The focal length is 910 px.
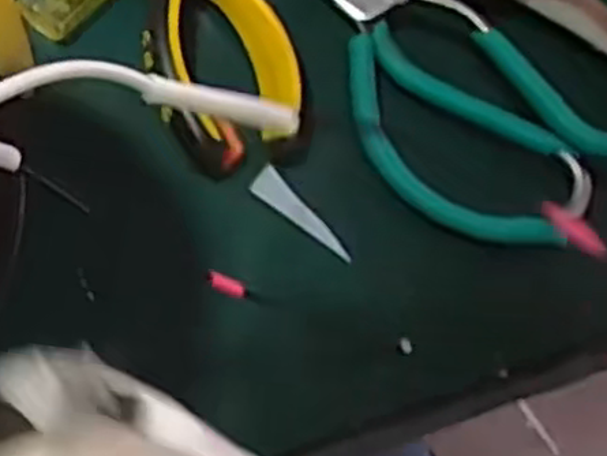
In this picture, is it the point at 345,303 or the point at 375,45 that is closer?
the point at 345,303

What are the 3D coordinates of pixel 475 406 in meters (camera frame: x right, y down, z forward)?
(0.055, 0.059, 0.332)

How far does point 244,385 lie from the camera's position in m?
0.30

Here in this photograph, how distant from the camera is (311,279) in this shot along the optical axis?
32.6 cm

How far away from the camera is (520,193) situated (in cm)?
34.6

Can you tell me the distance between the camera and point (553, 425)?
123.7 centimetres

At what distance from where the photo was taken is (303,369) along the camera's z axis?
312 millimetres

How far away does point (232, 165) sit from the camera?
32.9 centimetres

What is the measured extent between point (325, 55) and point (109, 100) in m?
0.09

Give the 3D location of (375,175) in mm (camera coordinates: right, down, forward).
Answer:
(24, -19, 346)

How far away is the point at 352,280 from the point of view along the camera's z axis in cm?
32.9

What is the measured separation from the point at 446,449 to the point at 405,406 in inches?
35.07

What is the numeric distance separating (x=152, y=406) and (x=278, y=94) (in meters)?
0.17

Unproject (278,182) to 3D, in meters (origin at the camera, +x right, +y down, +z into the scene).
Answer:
(-0.010, -0.017, 0.336)

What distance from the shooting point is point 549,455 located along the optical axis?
1219 mm

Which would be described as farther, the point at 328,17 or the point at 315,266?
the point at 328,17

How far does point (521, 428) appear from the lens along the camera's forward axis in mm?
1224

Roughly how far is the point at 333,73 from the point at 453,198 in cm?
6.4

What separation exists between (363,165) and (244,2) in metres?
0.07
